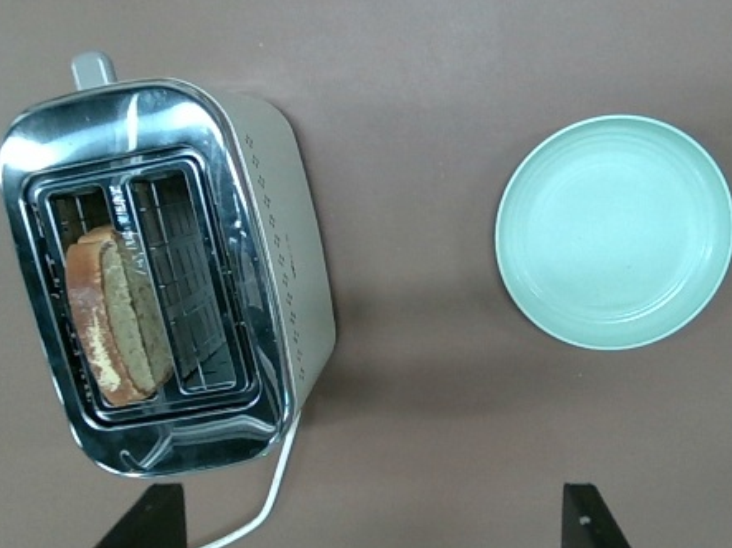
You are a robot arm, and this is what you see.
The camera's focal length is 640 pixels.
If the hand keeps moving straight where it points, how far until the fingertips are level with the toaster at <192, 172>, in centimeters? Approx. 22.0cm.
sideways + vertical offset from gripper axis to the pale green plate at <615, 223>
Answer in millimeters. Go 180mm right and 55mm up.
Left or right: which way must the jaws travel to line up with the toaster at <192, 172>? It's left for the toaster at <192, 172>.
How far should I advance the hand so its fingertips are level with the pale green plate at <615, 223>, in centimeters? 39.0cm from the fingertips.
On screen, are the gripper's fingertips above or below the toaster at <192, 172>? The gripper's fingertips appear below the toaster at <192, 172> in the image.
